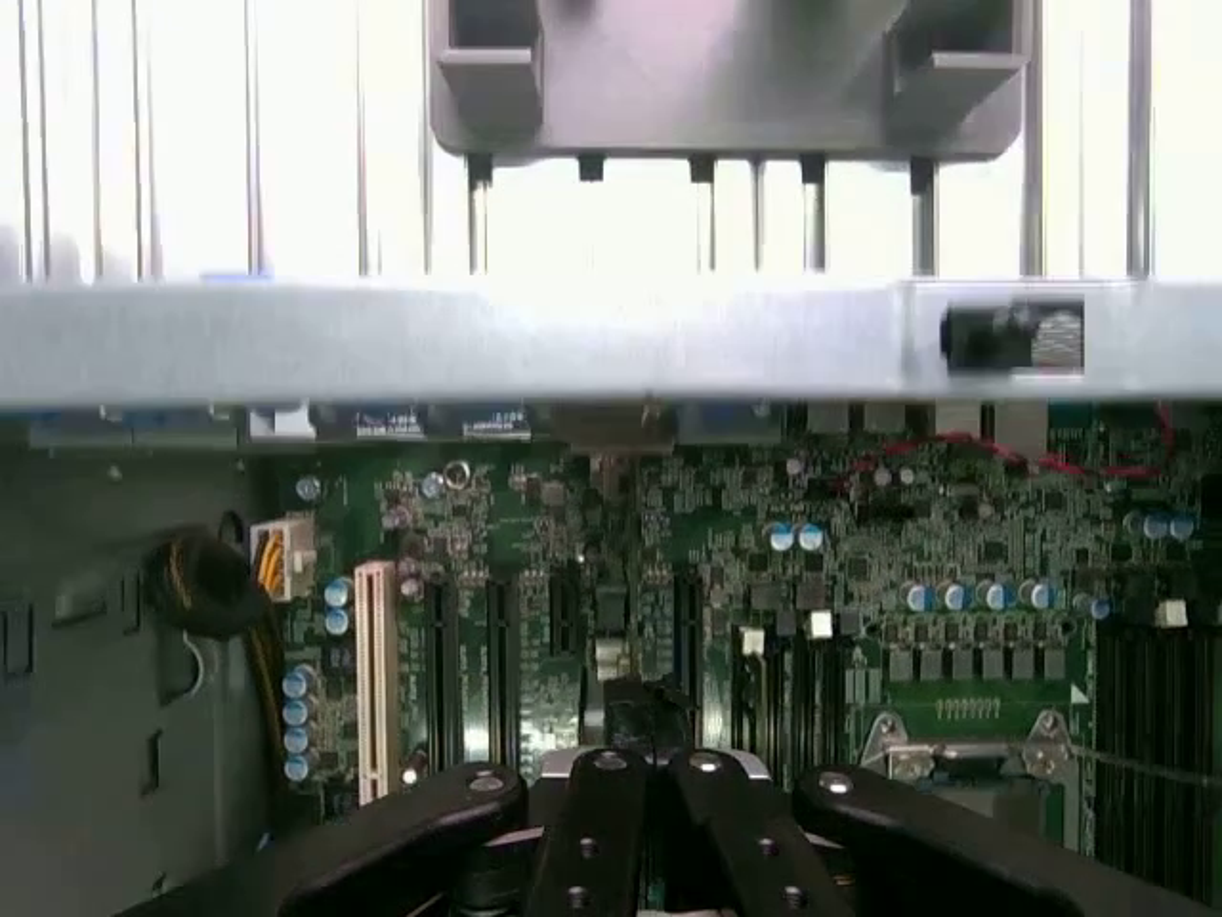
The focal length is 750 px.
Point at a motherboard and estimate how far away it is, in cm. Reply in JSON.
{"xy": [867, 587], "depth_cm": 25.2}
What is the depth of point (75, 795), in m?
0.165
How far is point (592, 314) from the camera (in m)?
0.099
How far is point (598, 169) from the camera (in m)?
0.268
